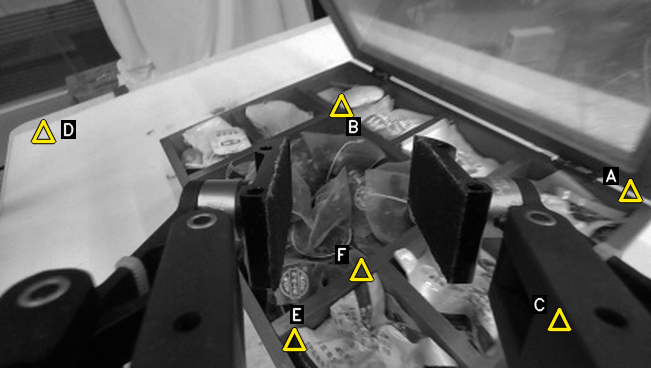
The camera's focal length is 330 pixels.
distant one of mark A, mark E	mark A
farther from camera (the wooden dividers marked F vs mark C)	the wooden dividers marked F
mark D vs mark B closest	mark B
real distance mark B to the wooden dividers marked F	15.2 centimeters
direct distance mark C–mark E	11.8 centimeters
